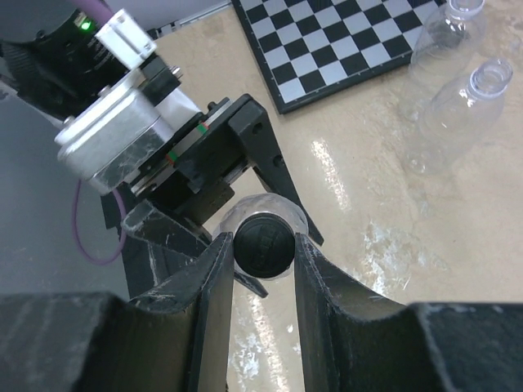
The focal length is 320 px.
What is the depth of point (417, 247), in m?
0.439
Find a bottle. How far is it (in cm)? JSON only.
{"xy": [467, 106], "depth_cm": 30.2}
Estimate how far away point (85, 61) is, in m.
0.174
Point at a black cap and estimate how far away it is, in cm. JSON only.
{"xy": [264, 238], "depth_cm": 14.6}
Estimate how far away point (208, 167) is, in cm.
20.5
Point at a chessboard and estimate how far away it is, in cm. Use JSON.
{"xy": [316, 48], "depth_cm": 52.8}
